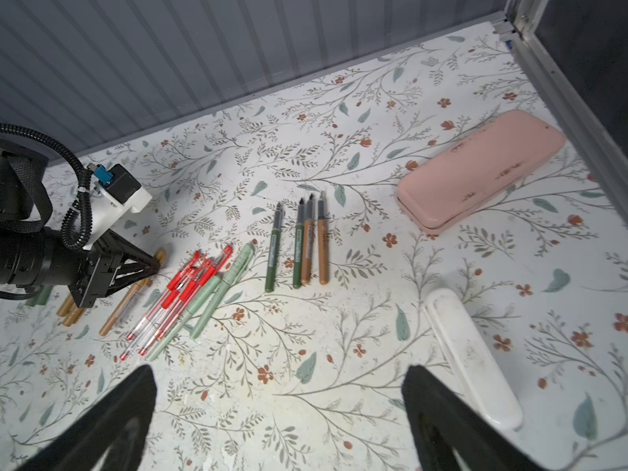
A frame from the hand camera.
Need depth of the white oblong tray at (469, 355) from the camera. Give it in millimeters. 237
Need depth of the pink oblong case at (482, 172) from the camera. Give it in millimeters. 308
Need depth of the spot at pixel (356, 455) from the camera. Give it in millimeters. 256
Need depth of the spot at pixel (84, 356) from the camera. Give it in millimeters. 355
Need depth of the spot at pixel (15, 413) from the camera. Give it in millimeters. 340
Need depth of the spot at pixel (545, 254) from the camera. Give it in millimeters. 292
